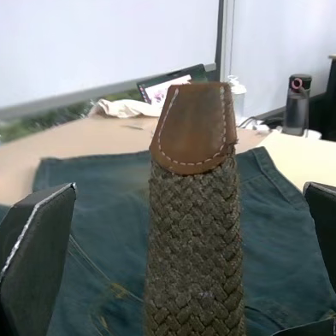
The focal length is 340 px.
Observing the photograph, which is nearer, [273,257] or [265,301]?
[265,301]

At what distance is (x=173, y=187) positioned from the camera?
0.396 feet

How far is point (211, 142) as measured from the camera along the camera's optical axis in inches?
4.86

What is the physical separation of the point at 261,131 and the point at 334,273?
59.4cm

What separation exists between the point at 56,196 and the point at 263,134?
59.6cm

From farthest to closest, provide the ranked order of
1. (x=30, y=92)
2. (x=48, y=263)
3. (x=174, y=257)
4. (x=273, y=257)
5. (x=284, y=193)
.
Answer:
(x=30, y=92) → (x=284, y=193) → (x=273, y=257) → (x=174, y=257) → (x=48, y=263)

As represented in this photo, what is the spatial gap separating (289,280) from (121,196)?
0.653 ft

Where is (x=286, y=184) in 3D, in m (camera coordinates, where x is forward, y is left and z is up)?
(0.409, -0.144, -0.021)

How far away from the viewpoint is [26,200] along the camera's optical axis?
8.2 centimetres

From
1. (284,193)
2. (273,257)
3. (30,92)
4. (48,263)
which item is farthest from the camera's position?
(30,92)

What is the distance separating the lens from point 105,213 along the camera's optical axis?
340 millimetres

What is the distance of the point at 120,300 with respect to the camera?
0.246 meters

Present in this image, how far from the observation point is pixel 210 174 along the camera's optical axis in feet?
0.391

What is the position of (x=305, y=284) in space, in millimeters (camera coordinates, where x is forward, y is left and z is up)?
(252, -104, -88)

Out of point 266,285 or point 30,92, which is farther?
point 30,92

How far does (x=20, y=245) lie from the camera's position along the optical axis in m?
0.066

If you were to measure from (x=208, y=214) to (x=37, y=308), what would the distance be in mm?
61

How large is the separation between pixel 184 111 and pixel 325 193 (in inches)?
2.42

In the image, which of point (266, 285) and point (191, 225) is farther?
point (266, 285)

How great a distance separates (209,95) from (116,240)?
214mm

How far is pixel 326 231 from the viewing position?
0.091 metres

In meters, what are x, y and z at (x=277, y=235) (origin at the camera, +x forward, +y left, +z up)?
(0.333, -0.108, -0.067)

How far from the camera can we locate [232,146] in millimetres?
124
